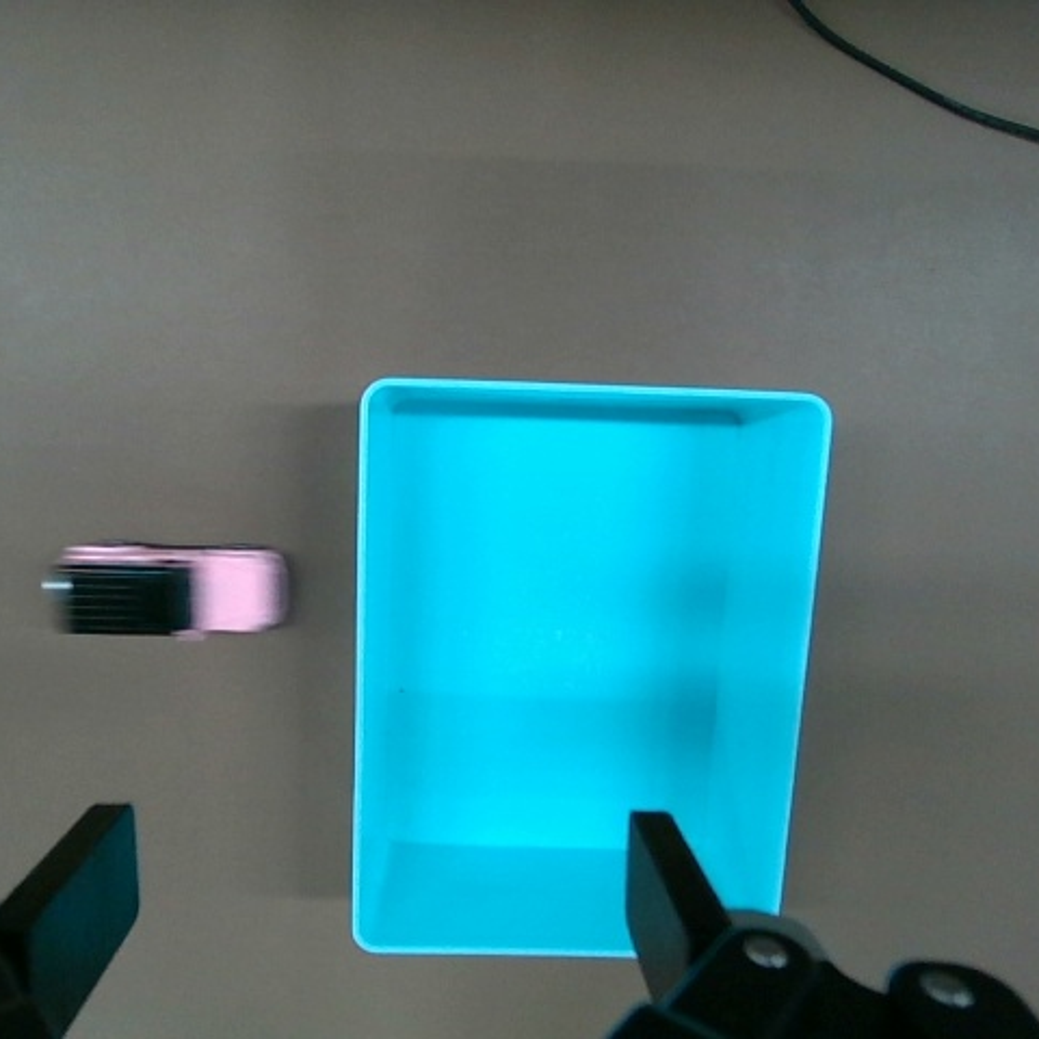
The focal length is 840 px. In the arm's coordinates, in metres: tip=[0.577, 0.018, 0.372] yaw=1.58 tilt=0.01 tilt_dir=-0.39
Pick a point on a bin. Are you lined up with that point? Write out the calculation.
Bin: pixel (767, 650)
Spot straight below the gripper: (424, 541)
Error right in the picture ≈ 0.194 m
Error up in the picture ≈ -0.056 m
Picture right, in the arm's axes = (cos(yaw), sin(yaw)) = (cos(1.58), sin(1.58)) = (-0.009, 1.000)
Picture up, in the arm's axes = (-sin(yaw), cos(yaw)) = (-1.000, -0.009)
Move = error right * picture right + error up * picture up = 0.194 * (-0.009, 1.000) + (-0.056) * (-1.000, -0.009) = (0.054, 0.195) m
New position = tip + move = (0.577, 0.018) + (0.054, 0.195) = (0.631, 0.213) m
Length of the move = sqrt(0.054^2 + 0.195^2) = 0.202 m
Lined up (within 0.02 m)? 0.202 >= 0.02, so no
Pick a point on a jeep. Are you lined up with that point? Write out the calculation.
Jeep: pixel (172, 592)
Spot straight below the gripper: (424, 541)
Error right in the picture ≈ -0.139 m
Error up in the picture ≈ -0.015 m
Picture right, in the arm's axes = (cos(yaw), sin(yaw)) = (cos(1.58), sin(1.58)) = (-0.009, 1.000)
Picture up, in the arm's axes = (-sin(yaw), cos(yaw)) = (-1.000, -0.009)
Move = error right * picture right + error up * picture up = -0.139 * (-0.009, 1.000) + (-0.015) * (-1.000, -0.009) = (0.016, -0.139) m
New position = tip + move = (0.577, 0.018) + (0.016, -0.139) = (0.593, -0.121) m
Length of the move = sqrt(0.016^2 + (-0.139)^2) = 0.140 m
Lined up (within 0.02 m)? 0.140 >= 0.02, so no
